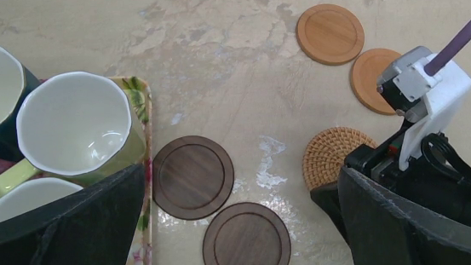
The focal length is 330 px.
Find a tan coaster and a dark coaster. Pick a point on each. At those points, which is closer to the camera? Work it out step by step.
Tan coaster: at (330, 31), depth ≈ 43.3 cm
Dark coaster: at (194, 176), depth ≈ 35.5 cm
Comparison: 35.5 < 43.3
Closer: dark coaster
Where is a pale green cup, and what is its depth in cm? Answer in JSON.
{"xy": [80, 134], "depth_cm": 32.6}
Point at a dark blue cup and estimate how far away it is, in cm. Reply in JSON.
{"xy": [7, 82], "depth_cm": 27.0}
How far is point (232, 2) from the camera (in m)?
0.440
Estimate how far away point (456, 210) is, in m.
0.214
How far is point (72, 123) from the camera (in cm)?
30.1
